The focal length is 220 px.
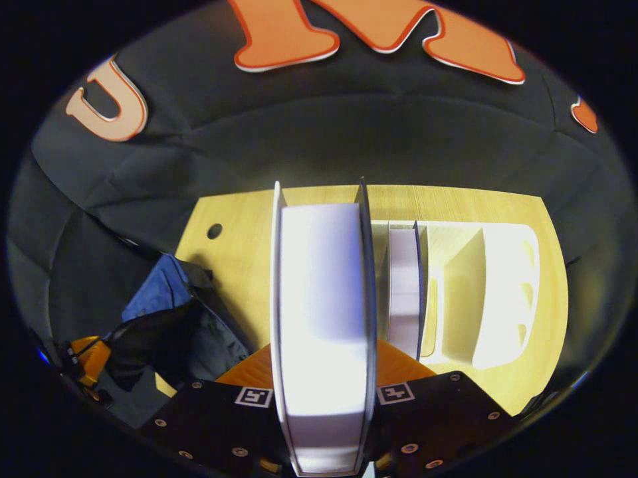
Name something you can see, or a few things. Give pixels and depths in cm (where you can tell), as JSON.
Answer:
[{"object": "table", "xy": [237, 226], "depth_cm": 55.5}, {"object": "schoolbag", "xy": [170, 313]}, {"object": "bookshelf", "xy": [490, 291], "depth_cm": 20.9}]

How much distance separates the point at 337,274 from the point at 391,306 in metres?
0.115

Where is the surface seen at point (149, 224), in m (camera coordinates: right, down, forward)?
(-0.638, -0.067, 0.614)

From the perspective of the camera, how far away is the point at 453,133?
0.238 meters

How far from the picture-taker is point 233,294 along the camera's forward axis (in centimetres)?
46.9

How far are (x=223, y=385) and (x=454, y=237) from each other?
1.077 ft

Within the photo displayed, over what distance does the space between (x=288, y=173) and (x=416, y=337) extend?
438 millimetres

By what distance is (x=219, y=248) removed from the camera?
53.8 cm

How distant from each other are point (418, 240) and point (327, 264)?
14.3 cm

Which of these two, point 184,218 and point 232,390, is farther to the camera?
point 184,218

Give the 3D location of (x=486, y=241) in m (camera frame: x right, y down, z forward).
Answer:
(0.230, 0.002, 0.227)

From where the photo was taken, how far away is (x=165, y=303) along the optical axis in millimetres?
367

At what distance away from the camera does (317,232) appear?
0.103 metres

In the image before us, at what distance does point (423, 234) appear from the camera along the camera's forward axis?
26.8 cm

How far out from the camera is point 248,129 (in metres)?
0.285

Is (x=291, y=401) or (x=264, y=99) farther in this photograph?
(x=264, y=99)

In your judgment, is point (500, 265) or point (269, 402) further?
point (500, 265)

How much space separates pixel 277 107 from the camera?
0.234 m
